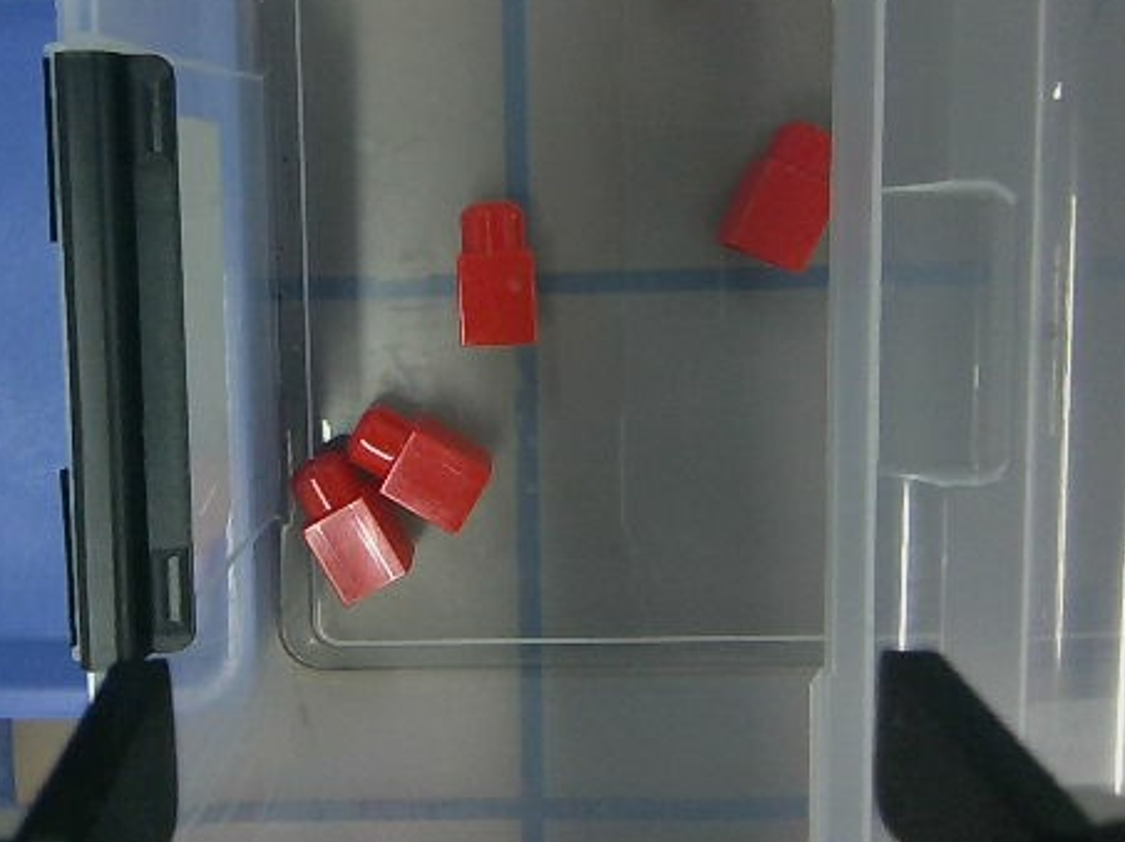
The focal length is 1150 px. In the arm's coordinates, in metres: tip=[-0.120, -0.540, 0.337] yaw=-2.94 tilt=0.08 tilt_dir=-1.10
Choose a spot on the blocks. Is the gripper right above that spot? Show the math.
Blocks: at (497, 274)
Going straight down, the gripper lands at: (482, 371)
Gap right in the picture ~ 0.007 m
Gap up in the picture ~ 0.044 m
Picture right, in the arm's axes = (cos(yaw), sin(yaw)) = (cos(-2.94), sin(-2.94)) = (-0.980, -0.200)
Picture up, in the arm's axes = (-sin(yaw), cos(yaw)) = (0.200, -0.980)
Move = gap right * picture right + gap up * picture up = 0.007 * (-0.980, -0.200) + 0.044 * (0.200, -0.980) = (0.002, -0.045) m
Goal = tip + move = (-0.120, -0.540) + (0.002, -0.045) = (-0.118, -0.585) m
Length of the move = sqrt(0.002**2 + (-0.045)**2) = 0.045 m
Lined up (within 0.02 m)? 0.045 >= 0.02, so no
